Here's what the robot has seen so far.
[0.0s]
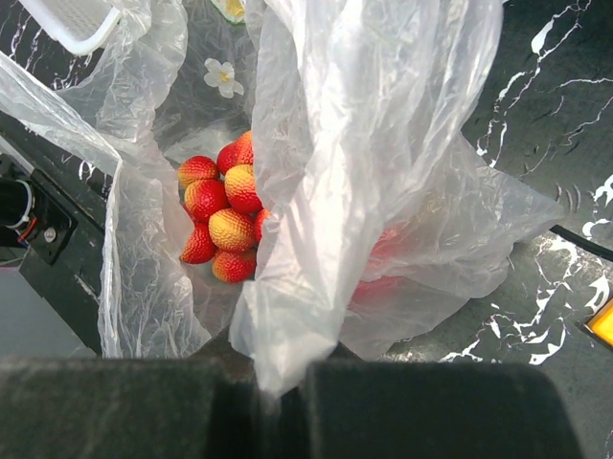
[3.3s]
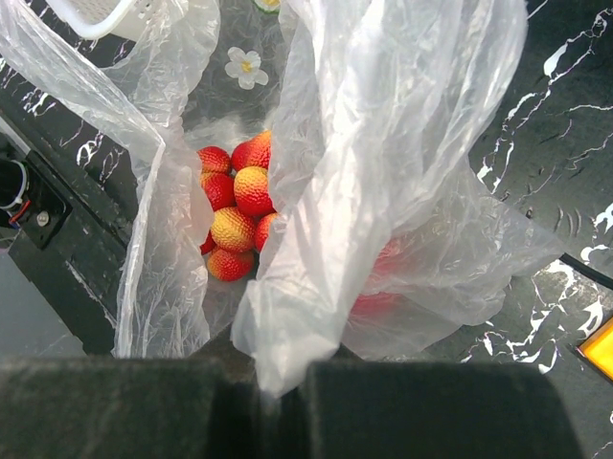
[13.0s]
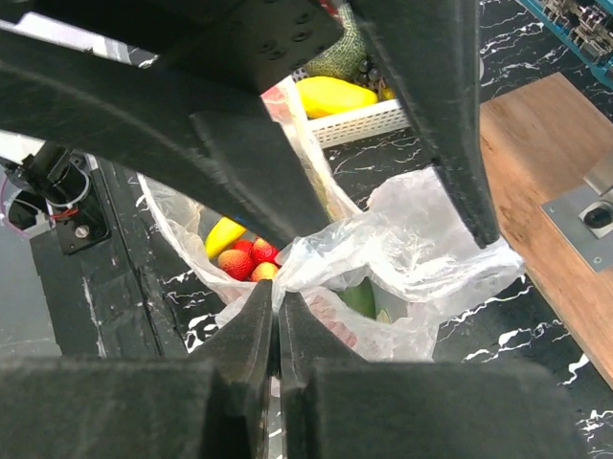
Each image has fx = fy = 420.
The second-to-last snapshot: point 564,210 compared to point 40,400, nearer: Point 40,400.
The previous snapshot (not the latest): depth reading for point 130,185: 0.466 m.
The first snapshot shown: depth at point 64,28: 0.396 m.
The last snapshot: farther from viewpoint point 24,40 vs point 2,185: Point 2,185.
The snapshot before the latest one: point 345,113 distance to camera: 0.095 m.
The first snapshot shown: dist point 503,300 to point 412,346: 0.077 m.
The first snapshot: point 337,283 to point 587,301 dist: 0.288 m.
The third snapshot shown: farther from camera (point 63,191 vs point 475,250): Point 63,191.
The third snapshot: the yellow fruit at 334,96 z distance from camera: 0.569 m.
